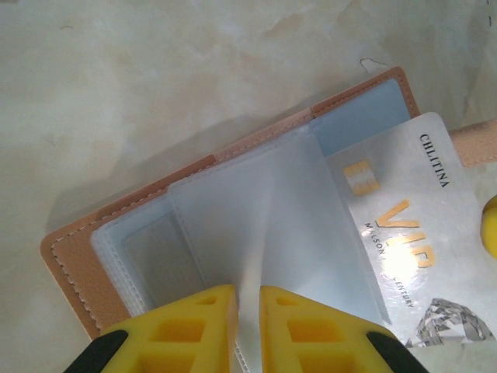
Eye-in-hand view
To line up on the pocketed credit card located at (406, 190), the camera view shows the gripper should go up.
The wallet located at (101, 291) lies roughly 4.2 cm from the fingertips.
Only counting the approach direction, the pocketed credit card located at (406, 190) is forward of the fingertip plane by 1.8 cm.
To reach the pocketed credit card located at (406, 190), the hand has to go right.
